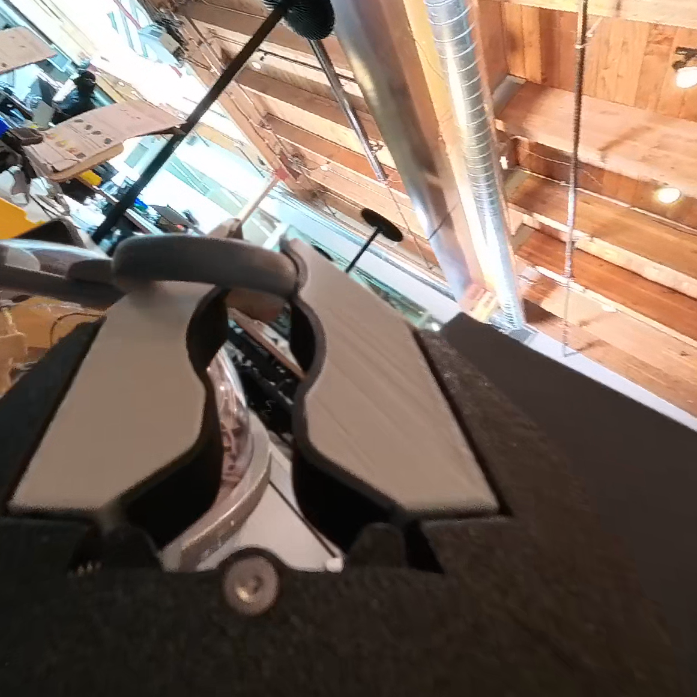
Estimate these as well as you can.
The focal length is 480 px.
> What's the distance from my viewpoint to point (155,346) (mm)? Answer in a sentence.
From the viewpoint of this photo, point (155,346) is 86 mm away.
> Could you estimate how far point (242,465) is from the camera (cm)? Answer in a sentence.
Measured from the camera, point (242,465) is 25.2 cm away.
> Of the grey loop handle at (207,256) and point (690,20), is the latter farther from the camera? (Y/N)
Y
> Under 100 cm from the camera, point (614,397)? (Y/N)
Y
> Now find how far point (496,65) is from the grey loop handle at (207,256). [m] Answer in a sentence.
The straight-line distance between the grey loop handle at (207,256) and point (496,65) is 4.313 m.
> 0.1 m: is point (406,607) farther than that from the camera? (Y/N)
N
